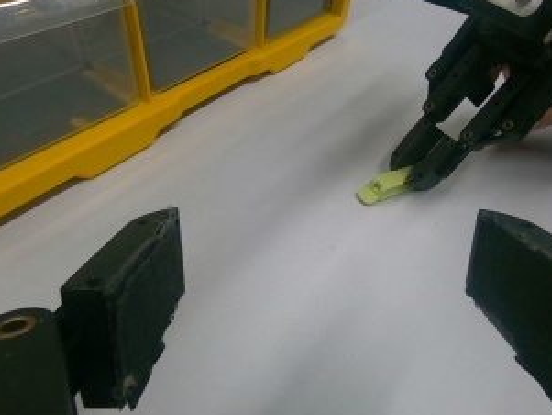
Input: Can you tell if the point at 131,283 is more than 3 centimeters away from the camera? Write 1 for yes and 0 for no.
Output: 1
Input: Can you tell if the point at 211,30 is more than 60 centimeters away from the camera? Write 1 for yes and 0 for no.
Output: 0
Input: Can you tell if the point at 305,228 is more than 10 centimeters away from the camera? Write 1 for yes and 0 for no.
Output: 1
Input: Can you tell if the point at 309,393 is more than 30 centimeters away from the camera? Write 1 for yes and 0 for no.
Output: 0
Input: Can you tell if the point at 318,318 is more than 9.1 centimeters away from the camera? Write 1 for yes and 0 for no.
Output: 1
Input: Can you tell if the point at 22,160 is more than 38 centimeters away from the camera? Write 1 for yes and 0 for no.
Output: 0
